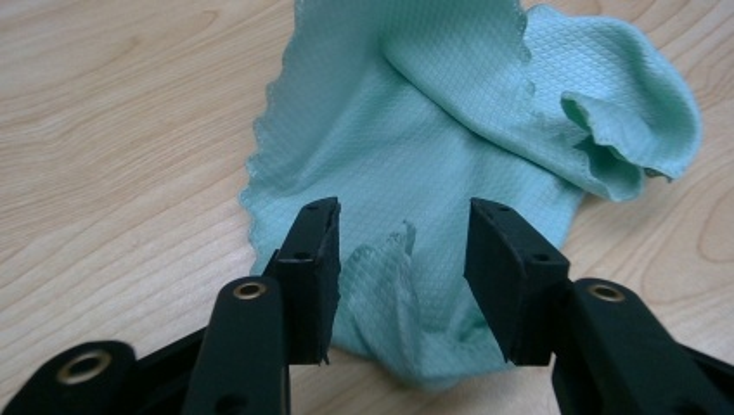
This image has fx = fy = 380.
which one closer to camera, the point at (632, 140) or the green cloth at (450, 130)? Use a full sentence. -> From the camera's viewpoint, the closer of the point at (632, 140) and the green cloth at (450, 130) is the point at (632, 140).
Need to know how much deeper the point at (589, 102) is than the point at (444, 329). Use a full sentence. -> Relative to the point at (444, 329), the point at (589, 102) is further back by 25 mm.
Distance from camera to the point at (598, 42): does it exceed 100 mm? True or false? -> True.
